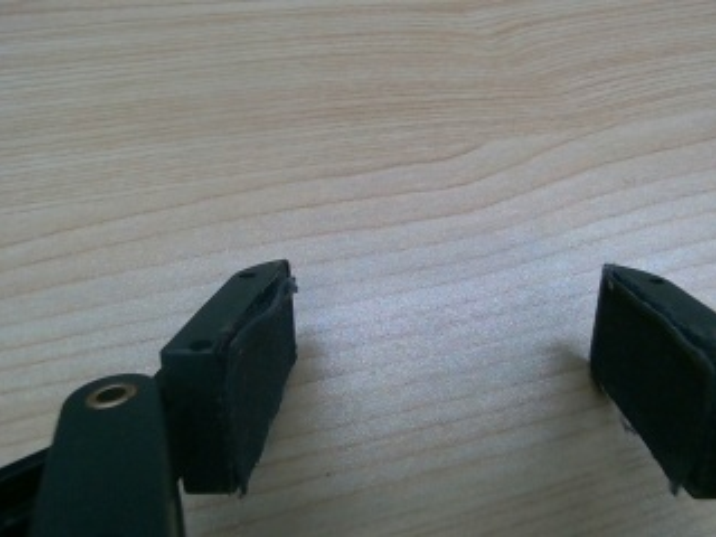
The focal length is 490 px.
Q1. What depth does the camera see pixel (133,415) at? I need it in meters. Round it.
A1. about 0.06 m

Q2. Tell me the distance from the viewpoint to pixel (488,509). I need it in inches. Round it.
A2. about 4 in

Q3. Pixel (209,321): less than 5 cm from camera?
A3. no

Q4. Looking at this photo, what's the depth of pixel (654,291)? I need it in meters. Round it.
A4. about 0.08 m

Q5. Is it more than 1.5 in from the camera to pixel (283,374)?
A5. yes

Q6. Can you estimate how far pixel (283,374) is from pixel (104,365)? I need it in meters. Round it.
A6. about 0.06 m

